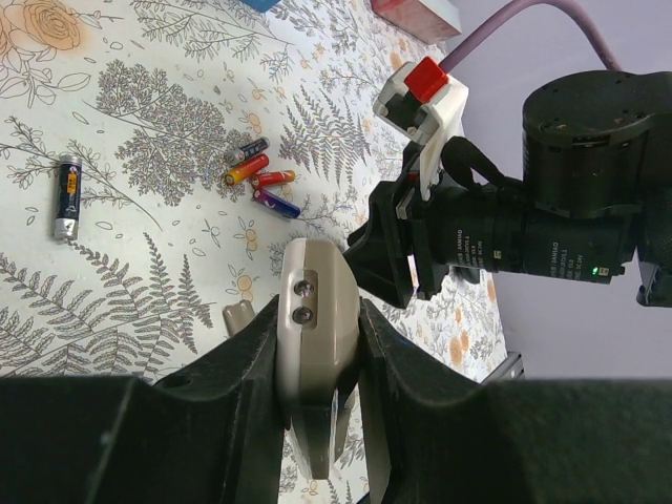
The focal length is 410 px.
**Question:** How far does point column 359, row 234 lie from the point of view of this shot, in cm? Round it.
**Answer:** 37 cm

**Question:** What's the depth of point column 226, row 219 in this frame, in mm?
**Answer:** 287 mm

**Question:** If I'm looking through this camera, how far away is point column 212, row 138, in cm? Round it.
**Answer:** 29 cm

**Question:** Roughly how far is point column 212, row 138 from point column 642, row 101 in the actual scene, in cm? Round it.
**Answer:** 25 cm

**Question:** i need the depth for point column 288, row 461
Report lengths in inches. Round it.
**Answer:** 11 in

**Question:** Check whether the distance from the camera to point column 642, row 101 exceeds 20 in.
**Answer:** No

